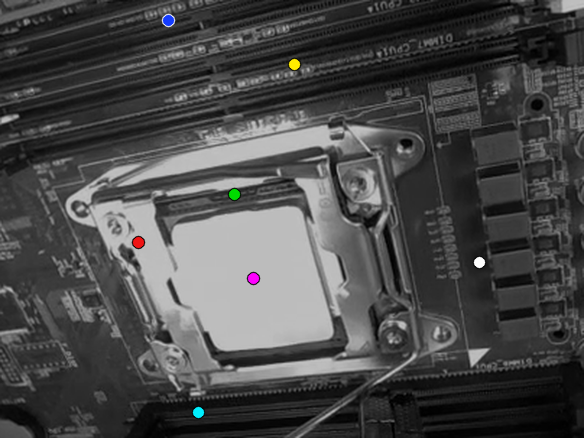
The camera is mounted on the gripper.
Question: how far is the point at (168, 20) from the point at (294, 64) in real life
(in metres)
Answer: about 0.032 m

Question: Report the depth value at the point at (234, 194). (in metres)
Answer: about 0.152 m

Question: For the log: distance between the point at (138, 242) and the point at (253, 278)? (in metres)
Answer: about 0.034 m

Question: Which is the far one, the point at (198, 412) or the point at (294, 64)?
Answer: the point at (198, 412)

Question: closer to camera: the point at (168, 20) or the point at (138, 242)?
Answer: the point at (168, 20)

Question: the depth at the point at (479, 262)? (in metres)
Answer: about 0.150 m

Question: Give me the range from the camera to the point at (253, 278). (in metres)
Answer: about 0.158 m

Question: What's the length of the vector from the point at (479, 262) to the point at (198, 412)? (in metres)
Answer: about 0.104 m

